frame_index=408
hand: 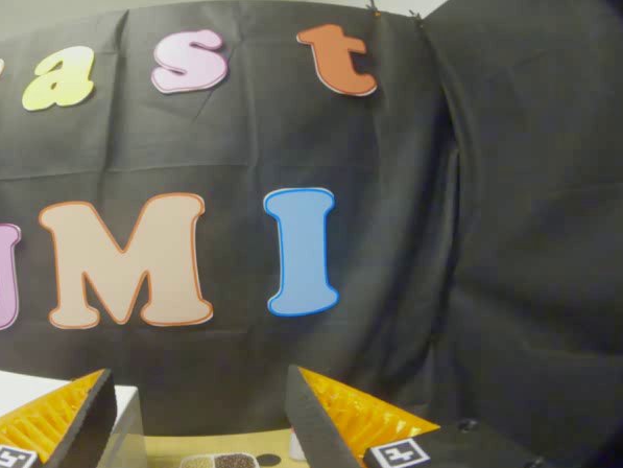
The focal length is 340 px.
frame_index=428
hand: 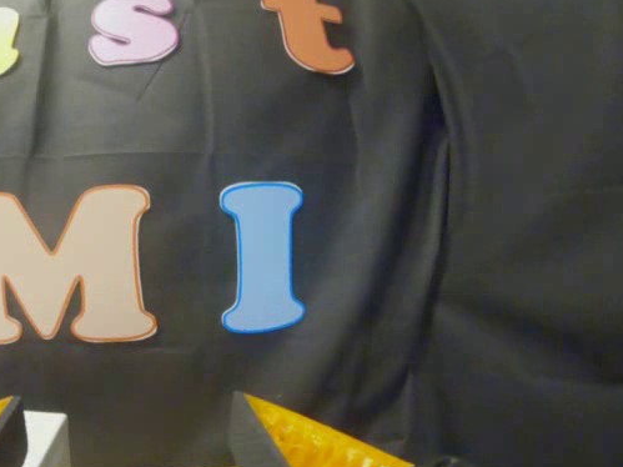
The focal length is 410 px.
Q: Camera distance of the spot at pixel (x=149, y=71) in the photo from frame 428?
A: Estimated at 706 millimeters.
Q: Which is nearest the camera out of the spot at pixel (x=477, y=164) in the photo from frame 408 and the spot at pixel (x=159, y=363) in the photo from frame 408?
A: the spot at pixel (x=159, y=363) in the photo from frame 408
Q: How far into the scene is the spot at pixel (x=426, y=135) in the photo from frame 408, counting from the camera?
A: 820 millimeters, roughly.
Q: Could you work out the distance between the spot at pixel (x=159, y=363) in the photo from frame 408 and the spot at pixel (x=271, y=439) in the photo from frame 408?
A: Best guess: 348 millimeters.
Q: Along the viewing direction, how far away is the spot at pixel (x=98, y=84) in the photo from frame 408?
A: Around 650 millimeters.
